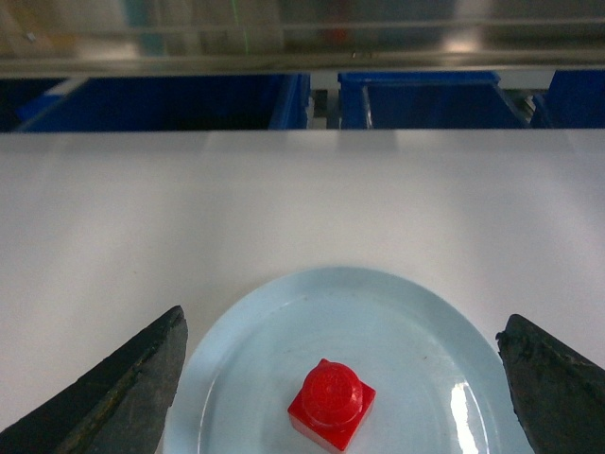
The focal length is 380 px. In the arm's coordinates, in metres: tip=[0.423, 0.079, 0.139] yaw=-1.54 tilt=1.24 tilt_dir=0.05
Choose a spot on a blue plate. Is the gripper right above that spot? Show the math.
Blue plate: pixel (397, 313)
Where the gripper would land: (339, 417)
Offset right in the picture ≈ 0.040 m
Offset up in the picture ≈ 0.076 m
Picture right, in the arm's axes = (cos(yaw), sin(yaw)) = (cos(-1.54), sin(-1.54)) = (0.031, -1.000)
Picture up, in the arm's axes = (-sin(yaw), cos(yaw)) = (1.000, 0.031)
Move = offset right × picture right + offset up × picture up = 0.040 × (0.031, -1.000) + 0.076 × (1.000, 0.031) = (0.077, -0.038) m
Goal = tip + move = (0.423, 0.079) + (0.077, -0.038) = (0.500, 0.041) m
Distance to move = √(0.077² + (-0.038)²) = 0.086 m
Lined up (within 0.02 m)? 0.086 ≥ 0.02, so no
